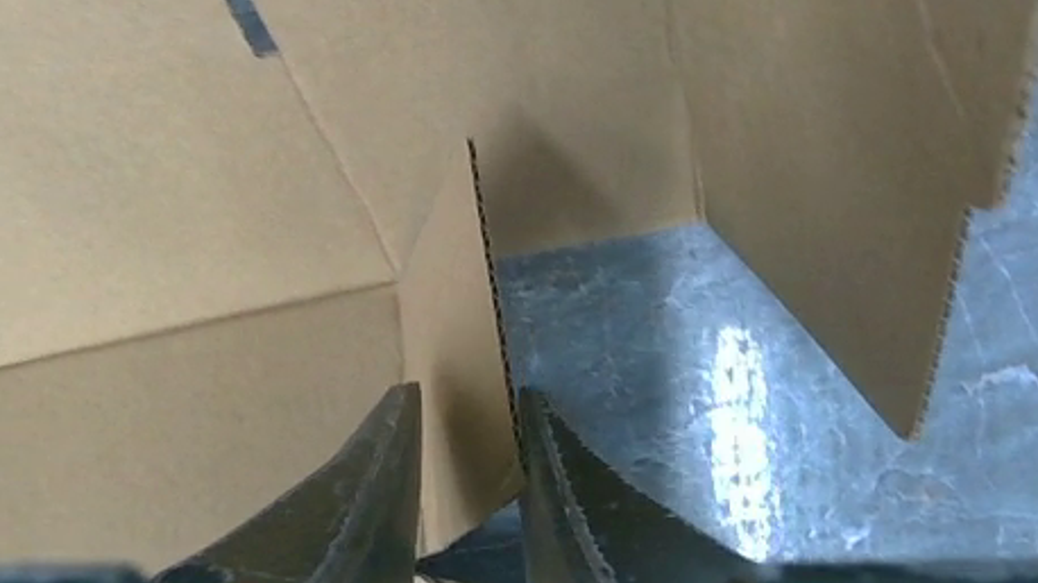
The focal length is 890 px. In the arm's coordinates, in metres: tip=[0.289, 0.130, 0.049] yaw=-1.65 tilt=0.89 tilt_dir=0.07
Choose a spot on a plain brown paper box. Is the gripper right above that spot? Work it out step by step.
Plain brown paper box: at (100, 264)
Where the gripper would land: (500, 385)
Offset right in the picture ≈ -0.077 m
Offset up in the picture ≈ 0.025 m
Picture right, in the arm's axes = (cos(yaw), sin(yaw)) = (cos(-1.65), sin(-1.65)) = (-0.079, -0.997)
Picture up, in the arm's axes = (-sin(yaw), cos(yaw)) = (0.997, -0.079)
Move = offset right × picture right + offset up × picture up = -0.077 × (-0.079, -0.997) + 0.025 × (0.997, -0.079) = (0.031, 0.075) m
Goal = tip + move = (0.289, 0.130) + (0.031, 0.075) = (0.320, 0.205) m
Distance to move = √(0.031² + 0.075²) = 0.081 m
Lined up (within 0.02 m)? 0.081 ≥ 0.02, so no
